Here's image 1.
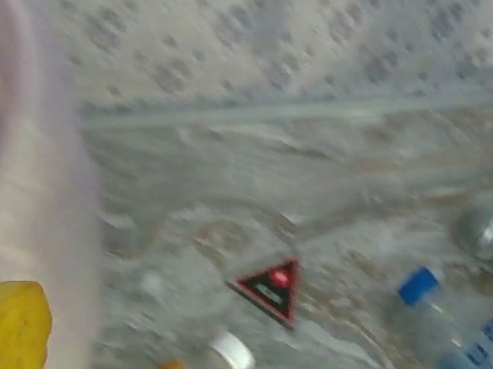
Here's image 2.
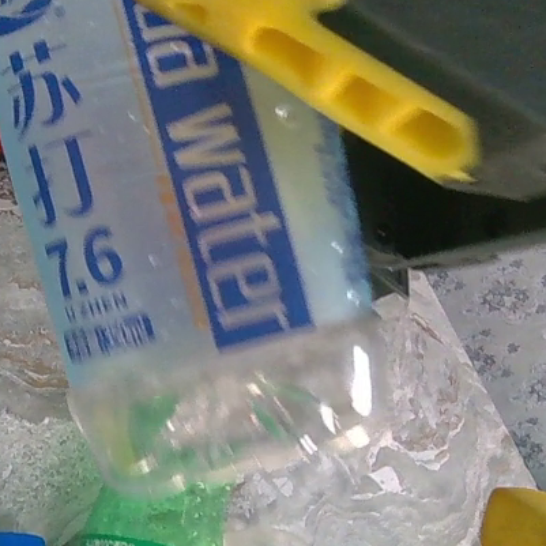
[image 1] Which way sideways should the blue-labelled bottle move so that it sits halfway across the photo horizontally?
left
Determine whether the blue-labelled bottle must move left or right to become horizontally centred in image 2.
right
